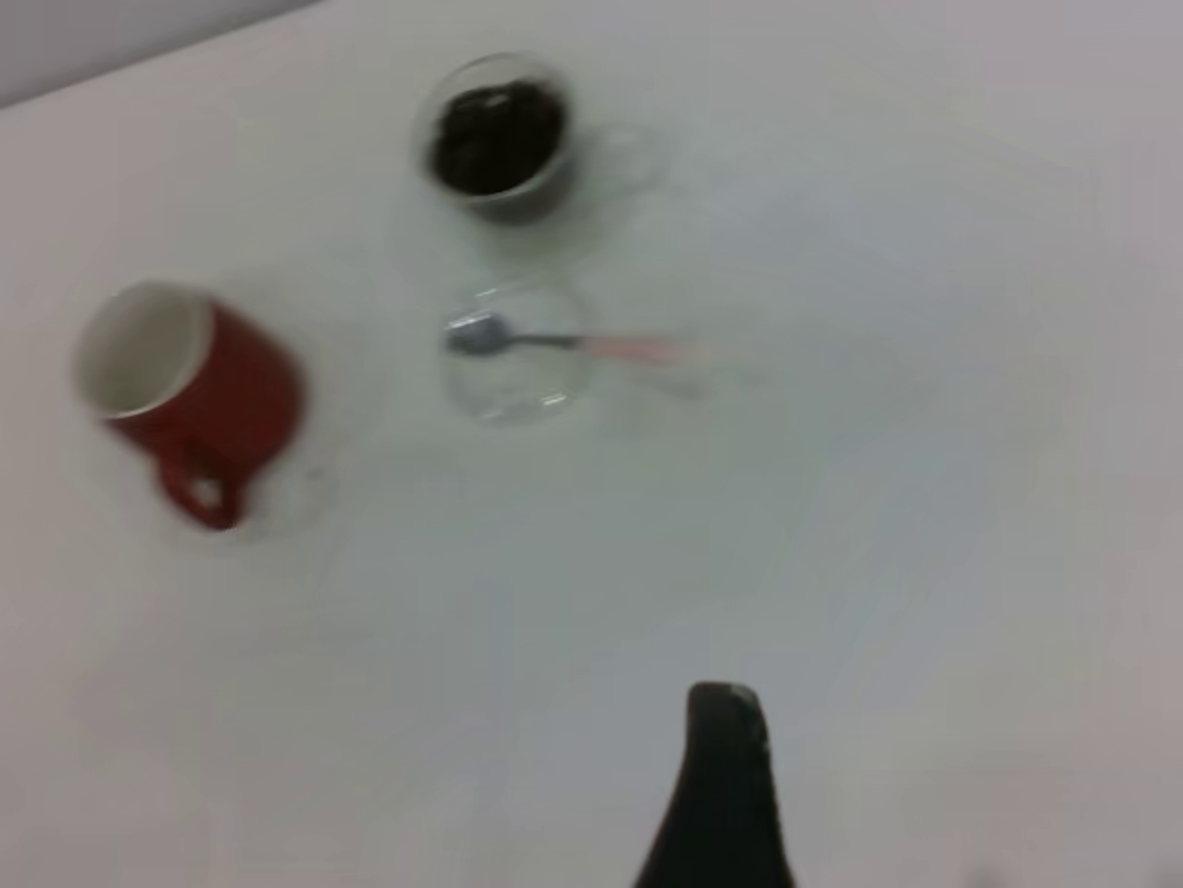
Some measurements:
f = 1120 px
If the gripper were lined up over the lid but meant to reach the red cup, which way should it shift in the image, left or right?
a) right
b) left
b
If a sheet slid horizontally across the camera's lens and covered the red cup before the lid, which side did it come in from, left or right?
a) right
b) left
b
